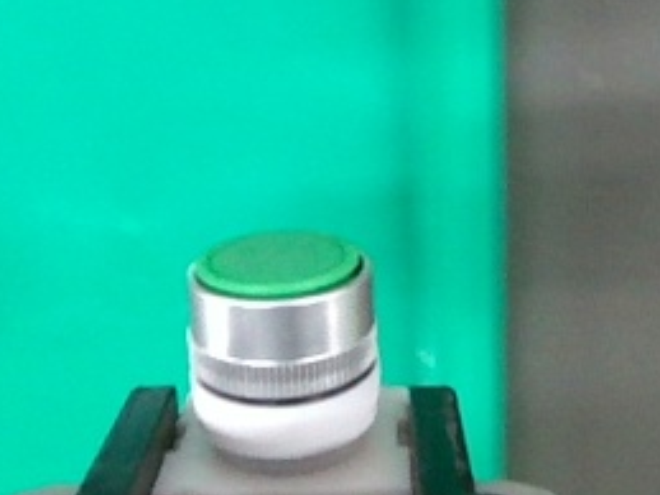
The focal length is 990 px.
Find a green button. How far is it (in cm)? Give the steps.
Position in the image: (261, 266)
Opposite edges: (194, 265), (360, 265)
Size in the image = 360 - 194 = 166 px
True size ~ 2.5 cm
Depth = focal length * true size / size in the image = 990 * 2.5 / 166 = 14.9 cm
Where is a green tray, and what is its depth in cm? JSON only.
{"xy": [34, 19], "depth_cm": 33.7}
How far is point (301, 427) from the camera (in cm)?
13.9
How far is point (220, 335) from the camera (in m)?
0.139
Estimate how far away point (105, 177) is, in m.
0.355
